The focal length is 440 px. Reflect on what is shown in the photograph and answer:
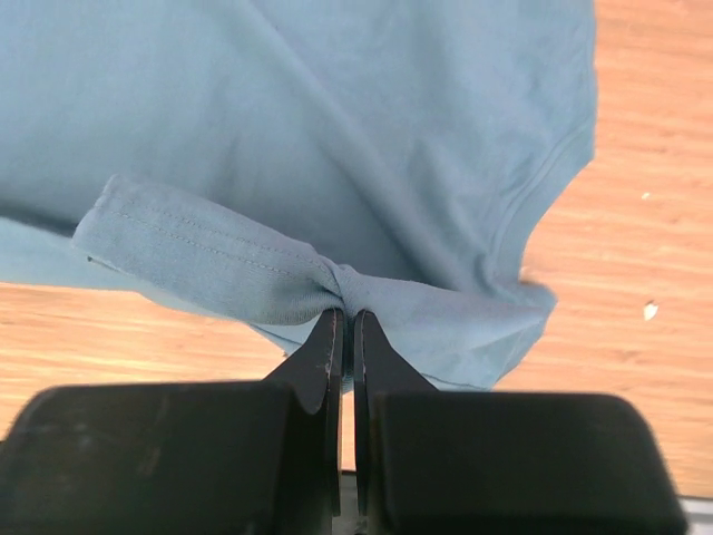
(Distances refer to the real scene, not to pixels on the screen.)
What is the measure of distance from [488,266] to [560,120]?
12.1cm

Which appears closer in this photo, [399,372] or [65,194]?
[399,372]

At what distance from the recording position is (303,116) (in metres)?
0.308

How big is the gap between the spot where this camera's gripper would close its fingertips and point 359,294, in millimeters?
9

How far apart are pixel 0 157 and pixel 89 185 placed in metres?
0.063

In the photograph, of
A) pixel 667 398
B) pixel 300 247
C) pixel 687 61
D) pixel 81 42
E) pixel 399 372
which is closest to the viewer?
pixel 399 372

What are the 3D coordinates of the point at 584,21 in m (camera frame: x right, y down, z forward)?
(0.165, -0.179, 0.315)

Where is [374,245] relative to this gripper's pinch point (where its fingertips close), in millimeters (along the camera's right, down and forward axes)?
(15, -33, 170)

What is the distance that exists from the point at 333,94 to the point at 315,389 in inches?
10.73

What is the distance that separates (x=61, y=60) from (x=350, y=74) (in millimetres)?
200

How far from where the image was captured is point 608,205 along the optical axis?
1.087 feet

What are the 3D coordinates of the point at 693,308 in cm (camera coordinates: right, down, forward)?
(26.7, 3.3, 34.4)

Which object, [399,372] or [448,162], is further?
[448,162]

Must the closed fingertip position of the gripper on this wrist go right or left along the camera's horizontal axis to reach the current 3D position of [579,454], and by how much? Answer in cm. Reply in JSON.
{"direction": "right", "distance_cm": 1.9}

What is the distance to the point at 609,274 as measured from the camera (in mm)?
337

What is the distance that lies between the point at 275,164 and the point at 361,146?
0.205 feet

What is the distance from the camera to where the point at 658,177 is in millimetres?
331

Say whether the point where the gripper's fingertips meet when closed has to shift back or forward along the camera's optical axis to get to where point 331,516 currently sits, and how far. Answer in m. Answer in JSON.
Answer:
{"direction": "back", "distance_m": 0.063}

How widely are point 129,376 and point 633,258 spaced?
396mm

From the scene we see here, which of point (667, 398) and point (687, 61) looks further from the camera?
point (667, 398)

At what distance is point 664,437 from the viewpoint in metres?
0.354

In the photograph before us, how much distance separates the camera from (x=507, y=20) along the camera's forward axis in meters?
0.312

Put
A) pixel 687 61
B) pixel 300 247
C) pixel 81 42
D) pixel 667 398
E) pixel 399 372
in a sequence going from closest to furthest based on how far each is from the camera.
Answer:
pixel 399 372 → pixel 300 247 → pixel 81 42 → pixel 687 61 → pixel 667 398

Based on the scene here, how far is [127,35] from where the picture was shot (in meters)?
0.299

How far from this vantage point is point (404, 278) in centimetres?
32.3

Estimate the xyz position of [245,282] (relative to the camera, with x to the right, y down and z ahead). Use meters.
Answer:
(-0.039, 0.005, 0.153)

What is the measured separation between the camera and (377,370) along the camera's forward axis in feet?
0.291
